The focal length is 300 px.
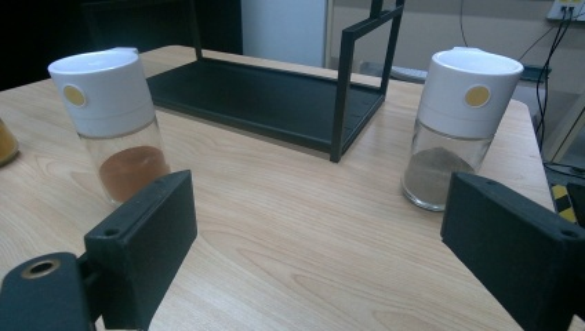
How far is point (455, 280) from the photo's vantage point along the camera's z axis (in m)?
0.221

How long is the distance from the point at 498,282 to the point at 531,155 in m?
0.377

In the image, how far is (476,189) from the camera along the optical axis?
86 mm

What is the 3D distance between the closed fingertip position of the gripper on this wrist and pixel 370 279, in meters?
0.142

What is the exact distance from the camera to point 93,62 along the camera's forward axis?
22.0 cm

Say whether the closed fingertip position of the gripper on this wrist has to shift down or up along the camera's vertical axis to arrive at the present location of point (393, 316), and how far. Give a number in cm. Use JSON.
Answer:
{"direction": "down", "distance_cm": 9.2}

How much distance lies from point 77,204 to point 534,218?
1.129ft

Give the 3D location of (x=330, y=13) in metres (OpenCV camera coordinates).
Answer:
(0.202, -0.796, 1.545)

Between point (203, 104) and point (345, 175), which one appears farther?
point (203, 104)

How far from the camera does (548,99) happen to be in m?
1.341

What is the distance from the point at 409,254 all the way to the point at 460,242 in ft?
0.529

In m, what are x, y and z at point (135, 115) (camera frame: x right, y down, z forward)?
(-0.123, -0.041, 0.236)

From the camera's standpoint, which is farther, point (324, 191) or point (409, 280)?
point (324, 191)

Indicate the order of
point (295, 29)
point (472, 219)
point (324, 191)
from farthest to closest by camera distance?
point (295, 29) → point (324, 191) → point (472, 219)

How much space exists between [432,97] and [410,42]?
4.684 ft

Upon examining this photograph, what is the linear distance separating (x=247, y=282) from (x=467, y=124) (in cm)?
20.1

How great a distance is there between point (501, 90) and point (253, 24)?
1766 millimetres

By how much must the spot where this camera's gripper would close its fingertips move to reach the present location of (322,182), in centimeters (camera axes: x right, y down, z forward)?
(2.4, 0.9, 20.7)

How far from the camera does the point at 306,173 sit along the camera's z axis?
0.335 m

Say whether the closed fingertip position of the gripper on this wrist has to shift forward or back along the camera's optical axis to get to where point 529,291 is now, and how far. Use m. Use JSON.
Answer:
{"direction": "back", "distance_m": 0.042}

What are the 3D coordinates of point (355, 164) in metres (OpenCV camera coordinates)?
(0.074, -0.002, 0.347)

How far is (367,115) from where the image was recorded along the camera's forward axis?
0.425m

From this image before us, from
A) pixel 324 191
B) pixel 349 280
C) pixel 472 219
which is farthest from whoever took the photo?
pixel 324 191

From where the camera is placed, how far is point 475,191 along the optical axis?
3.39 inches

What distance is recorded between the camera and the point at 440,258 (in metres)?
0.238

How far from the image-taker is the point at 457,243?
0.095 metres
